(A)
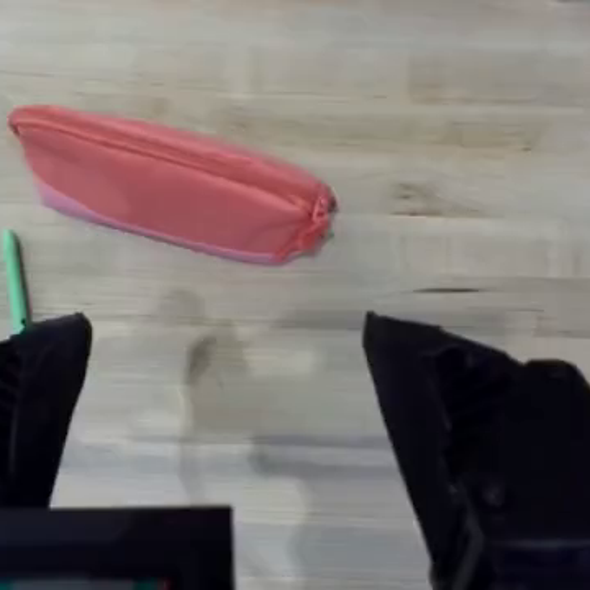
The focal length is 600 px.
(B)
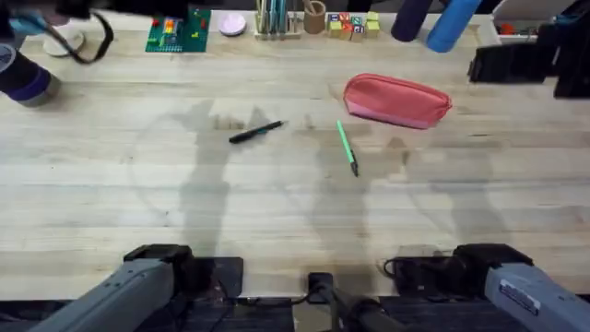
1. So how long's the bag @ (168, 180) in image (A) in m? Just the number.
0.216
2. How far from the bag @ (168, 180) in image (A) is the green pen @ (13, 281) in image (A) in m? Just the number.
0.158
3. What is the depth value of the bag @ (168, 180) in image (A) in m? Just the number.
0.391
